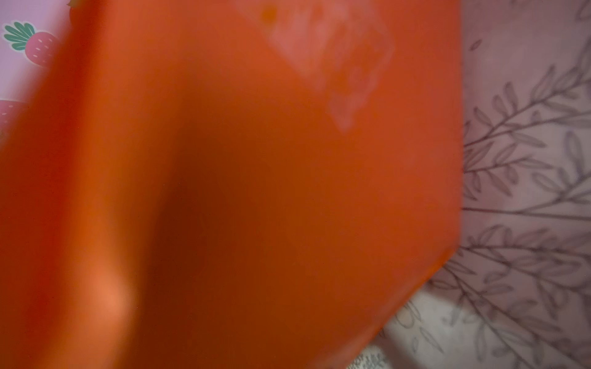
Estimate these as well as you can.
The distance from the camera to the tabletop at (527,191) comes out to 5 cm.
Pixel (362,353) and pixel (520,96) differ in depth, and the closer of them is pixel (520,96).
Out of pixel (399,330) and pixel (510,134), the one further from the camera is pixel (399,330).
Pixel (404,306) lies at roughly 8 cm from the camera.
Pixel (471,286) sits 6 cm from the camera.
Seen from the camera, pixel (311,306) lies at a depth of 6 cm.
